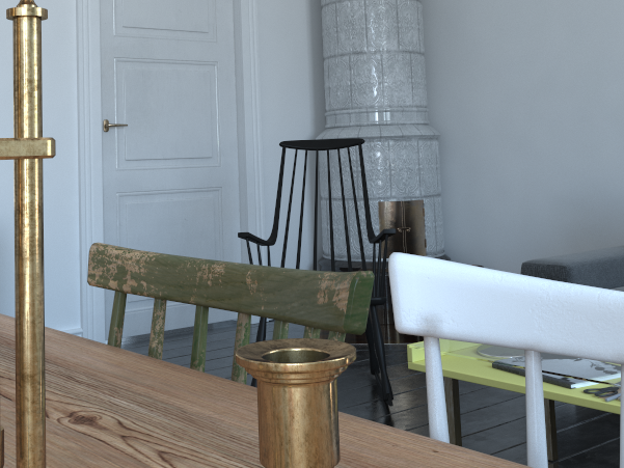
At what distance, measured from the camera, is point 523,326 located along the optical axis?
2.38 ft

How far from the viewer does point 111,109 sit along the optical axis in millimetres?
4747

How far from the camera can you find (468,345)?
30.6 feet

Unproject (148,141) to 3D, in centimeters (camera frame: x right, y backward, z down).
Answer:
(-88, -491, -49)

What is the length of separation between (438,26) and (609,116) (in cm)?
124

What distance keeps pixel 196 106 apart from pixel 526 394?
178 inches

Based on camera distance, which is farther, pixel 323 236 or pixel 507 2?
pixel 323 236

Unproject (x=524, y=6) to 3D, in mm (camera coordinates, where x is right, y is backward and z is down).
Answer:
(1178, -4991, -1245)

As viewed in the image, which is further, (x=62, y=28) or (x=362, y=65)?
(x=362, y=65)

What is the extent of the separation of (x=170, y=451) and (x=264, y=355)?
0.46 metres

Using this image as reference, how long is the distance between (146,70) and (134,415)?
4280 mm

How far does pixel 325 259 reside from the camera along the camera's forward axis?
5420 millimetres

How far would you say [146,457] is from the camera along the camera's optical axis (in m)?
0.68

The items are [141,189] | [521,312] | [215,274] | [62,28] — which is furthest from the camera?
[141,189]

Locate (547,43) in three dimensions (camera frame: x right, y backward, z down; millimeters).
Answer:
(1271, -4912, -1023)

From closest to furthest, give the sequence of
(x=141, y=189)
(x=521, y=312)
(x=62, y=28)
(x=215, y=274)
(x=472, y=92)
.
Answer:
(x=521, y=312)
(x=215, y=274)
(x=62, y=28)
(x=141, y=189)
(x=472, y=92)

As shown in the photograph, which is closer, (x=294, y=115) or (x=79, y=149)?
(x=79, y=149)

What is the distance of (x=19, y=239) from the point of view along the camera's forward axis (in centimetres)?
35

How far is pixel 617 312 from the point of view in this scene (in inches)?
27.5

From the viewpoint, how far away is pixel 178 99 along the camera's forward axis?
16.4ft

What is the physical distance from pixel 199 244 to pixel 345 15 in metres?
1.55

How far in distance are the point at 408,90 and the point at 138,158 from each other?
158cm

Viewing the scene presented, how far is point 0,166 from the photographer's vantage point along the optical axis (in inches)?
170
